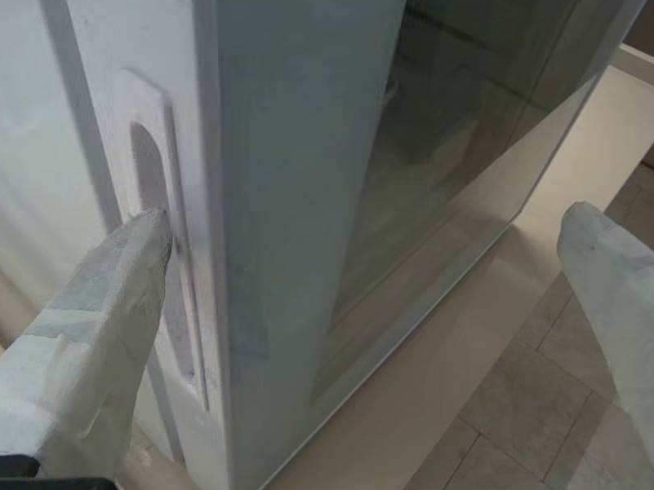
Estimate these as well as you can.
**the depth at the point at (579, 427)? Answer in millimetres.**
Maybe 1400 millimetres.

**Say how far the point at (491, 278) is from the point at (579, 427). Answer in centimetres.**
About 113.7 centimetres apart.

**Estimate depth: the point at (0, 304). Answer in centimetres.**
About 40.4 centimetres from the camera.

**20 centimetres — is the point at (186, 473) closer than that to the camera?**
no

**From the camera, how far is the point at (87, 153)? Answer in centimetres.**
Depth: 14.4 centimetres.

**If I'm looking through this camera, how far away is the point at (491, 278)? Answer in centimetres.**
It's 49.4 centimetres away.

